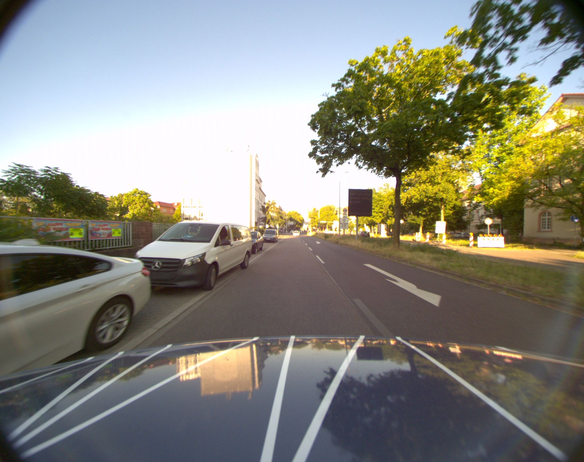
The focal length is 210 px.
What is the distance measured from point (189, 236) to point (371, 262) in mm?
8208

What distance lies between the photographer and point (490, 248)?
19261 mm

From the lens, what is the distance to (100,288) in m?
2.69

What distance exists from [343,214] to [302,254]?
13.6 m

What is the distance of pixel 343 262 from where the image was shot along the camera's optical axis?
10176 mm

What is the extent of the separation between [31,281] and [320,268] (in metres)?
7.70

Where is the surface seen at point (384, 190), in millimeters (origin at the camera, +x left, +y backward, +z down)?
(-31454, -71018, -14756)

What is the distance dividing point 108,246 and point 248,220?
4548cm

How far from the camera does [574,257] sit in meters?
13.1

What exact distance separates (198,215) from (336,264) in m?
61.4

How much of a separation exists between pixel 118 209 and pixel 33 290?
80309mm

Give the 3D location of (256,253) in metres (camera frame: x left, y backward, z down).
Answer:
(2.67, -15.08, 1.48)

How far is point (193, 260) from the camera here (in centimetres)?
490

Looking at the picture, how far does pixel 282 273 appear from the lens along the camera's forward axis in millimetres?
8033

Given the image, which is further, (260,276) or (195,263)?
(260,276)

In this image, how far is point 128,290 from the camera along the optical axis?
309cm

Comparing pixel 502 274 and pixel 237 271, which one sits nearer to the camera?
pixel 502 274

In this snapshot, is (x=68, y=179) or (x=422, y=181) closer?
(x=68, y=179)

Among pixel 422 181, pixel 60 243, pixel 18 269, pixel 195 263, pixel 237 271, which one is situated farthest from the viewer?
pixel 422 181

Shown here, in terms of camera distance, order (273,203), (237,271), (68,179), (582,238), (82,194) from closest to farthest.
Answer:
(237,271), (68,179), (82,194), (582,238), (273,203)

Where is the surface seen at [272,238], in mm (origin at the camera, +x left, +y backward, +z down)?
(2723, -26886, 686)

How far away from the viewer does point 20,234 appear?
5.40 m

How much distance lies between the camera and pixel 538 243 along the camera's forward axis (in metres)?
20.9
